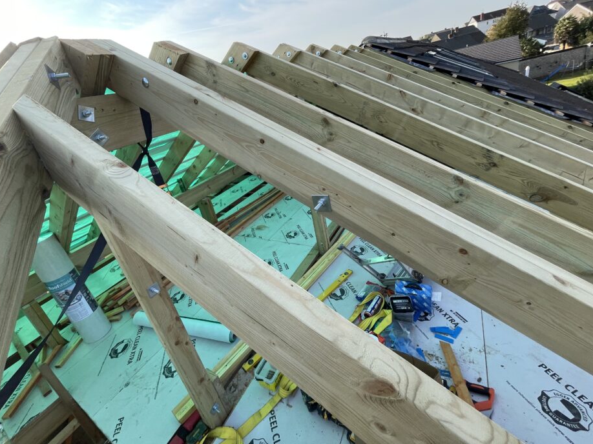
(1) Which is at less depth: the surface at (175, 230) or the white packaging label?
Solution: surface at (175, 230)
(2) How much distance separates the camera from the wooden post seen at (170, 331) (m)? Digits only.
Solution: 1.98
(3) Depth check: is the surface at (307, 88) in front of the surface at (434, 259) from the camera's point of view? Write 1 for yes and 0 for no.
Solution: 0
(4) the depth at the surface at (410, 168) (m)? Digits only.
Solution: 1.63
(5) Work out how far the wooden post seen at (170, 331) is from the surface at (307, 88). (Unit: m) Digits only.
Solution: 1.54
